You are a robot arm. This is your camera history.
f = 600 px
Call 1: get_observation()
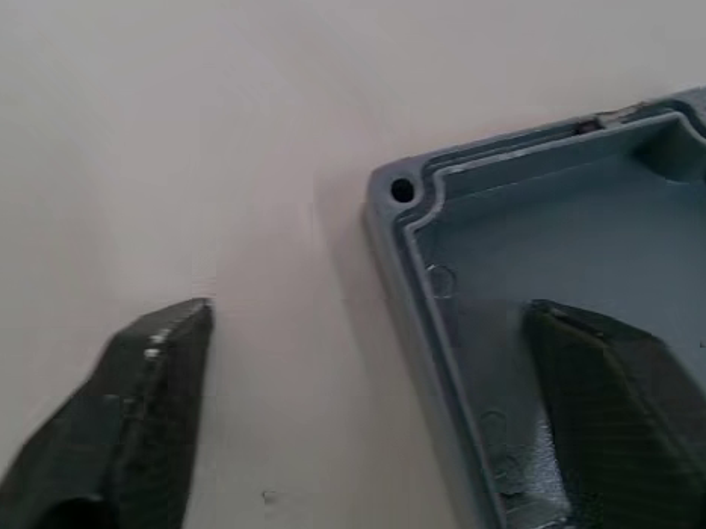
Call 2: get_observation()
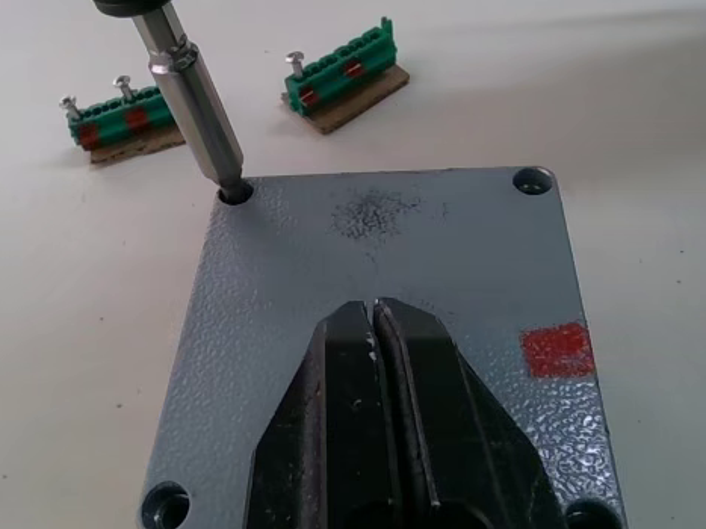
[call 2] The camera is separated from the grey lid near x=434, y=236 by 12 cm.
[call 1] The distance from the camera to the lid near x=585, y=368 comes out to 8 cm.
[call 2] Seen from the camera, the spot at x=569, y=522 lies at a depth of 8 cm.
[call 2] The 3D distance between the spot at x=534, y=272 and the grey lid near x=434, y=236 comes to 2 cm.
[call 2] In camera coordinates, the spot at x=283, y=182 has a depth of 13 cm.
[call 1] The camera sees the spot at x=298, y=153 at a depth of 11 cm.
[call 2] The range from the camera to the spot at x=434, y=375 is 8 cm.
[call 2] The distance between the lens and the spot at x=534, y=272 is 11 cm.
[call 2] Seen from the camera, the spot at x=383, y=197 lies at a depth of 12 cm.
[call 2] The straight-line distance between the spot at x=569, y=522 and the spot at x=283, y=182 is 8 cm.
